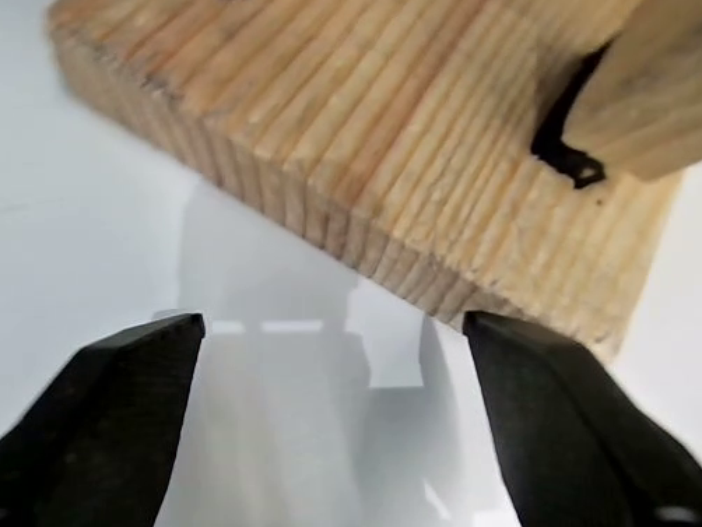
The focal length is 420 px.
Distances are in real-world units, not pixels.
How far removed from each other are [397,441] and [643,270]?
2.96 inches

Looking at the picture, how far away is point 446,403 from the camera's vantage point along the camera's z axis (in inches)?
4.34

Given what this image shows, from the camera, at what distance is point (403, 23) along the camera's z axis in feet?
0.393

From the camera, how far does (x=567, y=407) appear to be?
5.9cm

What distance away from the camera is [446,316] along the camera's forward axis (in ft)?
0.377

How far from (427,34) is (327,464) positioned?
116mm

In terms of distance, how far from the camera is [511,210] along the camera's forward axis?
4.17 inches

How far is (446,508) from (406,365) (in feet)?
0.119

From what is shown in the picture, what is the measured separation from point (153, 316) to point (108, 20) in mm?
72

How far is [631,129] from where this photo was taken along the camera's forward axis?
3.78 inches

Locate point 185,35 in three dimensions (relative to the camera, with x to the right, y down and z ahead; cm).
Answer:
(-4.0, -5.5, 10.8)

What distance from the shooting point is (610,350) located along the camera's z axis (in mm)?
99

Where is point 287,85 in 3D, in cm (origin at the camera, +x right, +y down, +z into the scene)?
(-1.6, -4.3, 10.8)

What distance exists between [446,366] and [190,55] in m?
0.101

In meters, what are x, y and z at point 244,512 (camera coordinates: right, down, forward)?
(-0.025, 0.059, 0.096)

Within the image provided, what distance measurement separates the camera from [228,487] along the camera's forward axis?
0.320 feet

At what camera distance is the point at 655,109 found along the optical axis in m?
0.089

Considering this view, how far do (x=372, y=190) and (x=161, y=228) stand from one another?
0.059m
